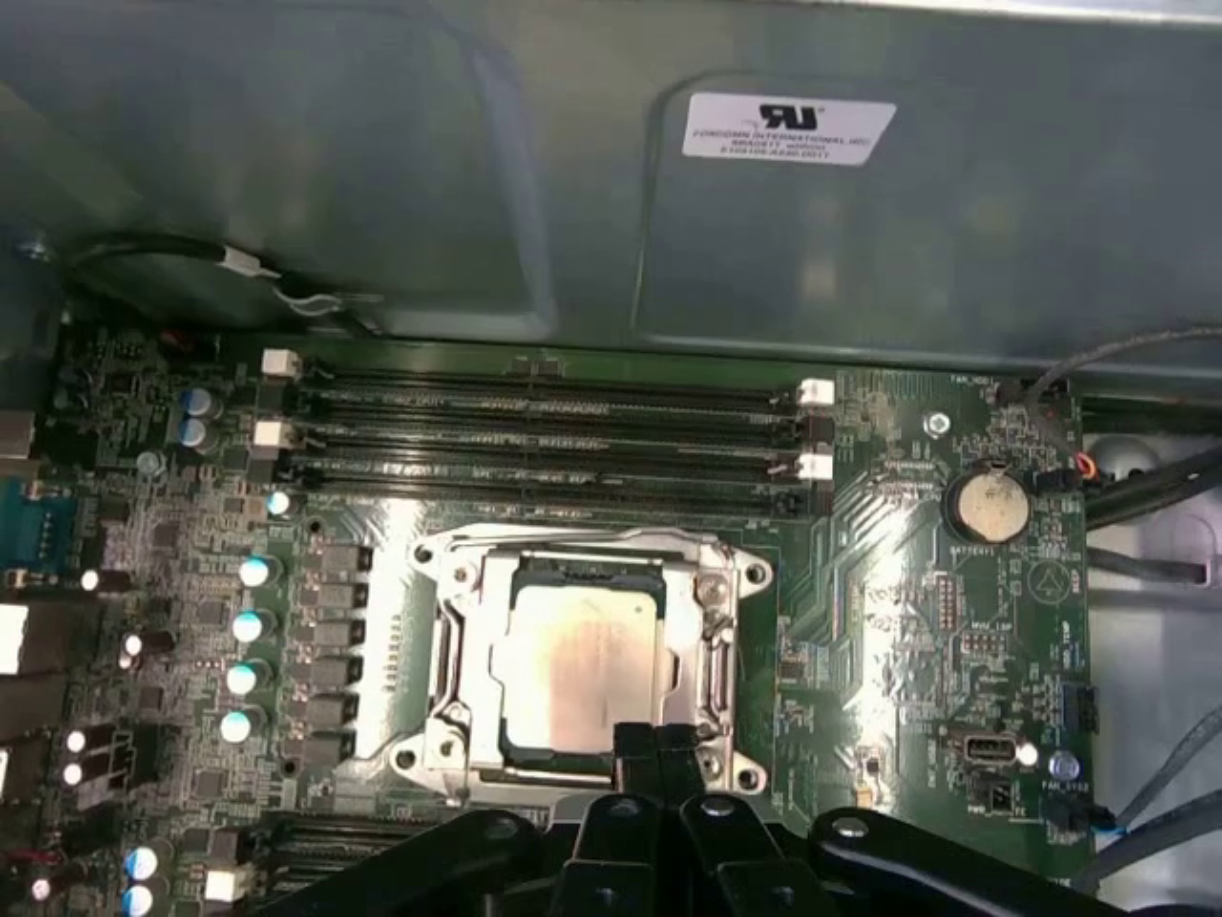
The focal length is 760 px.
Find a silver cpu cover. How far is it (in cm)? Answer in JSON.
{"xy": [575, 631], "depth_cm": 20.4}
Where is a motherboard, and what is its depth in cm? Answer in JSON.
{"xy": [340, 593], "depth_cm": 20.7}
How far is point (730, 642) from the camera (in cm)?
20.7
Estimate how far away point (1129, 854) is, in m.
0.18
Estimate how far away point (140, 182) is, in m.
0.15
